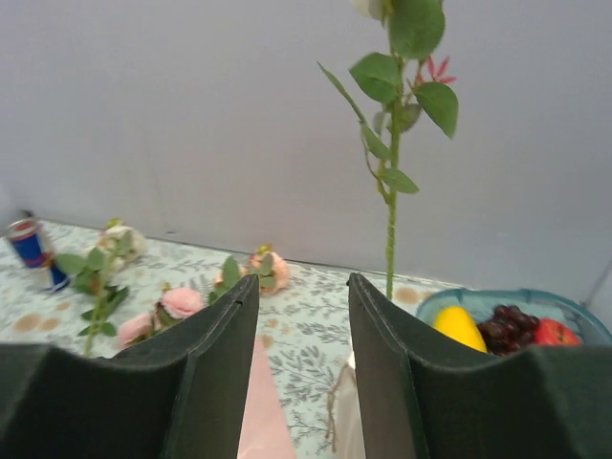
Q: Estimate the distance between the camera and point (x=251, y=109). I need it in inches.
A: Depth: 22.7 inches.
Q: Point (x=548, y=159) or point (x=189, y=345), farther from camera?
A: Probably point (x=548, y=159).
Q: By what amount is point (x=54, y=316) deeper than point (x=335, y=54)? I need it in inches.
A: Something like 5.1 inches.
Q: I need to know: is point (x=493, y=207) over 50 inches from the camera?
A: No
Q: How far does the camera sit from point (x=30, y=278)? I need it in inches.
A: I'd say 27.5 inches.
Q: Now find how far point (x=251, y=109) is from point (x=493, y=207). I need it in inches.
A: Straight line: 15.7 inches.
Q: In the actual world, point (x=30, y=278) is how far from point (x=548, y=159)? I need it in inches.
A: It's about 35.0 inches.
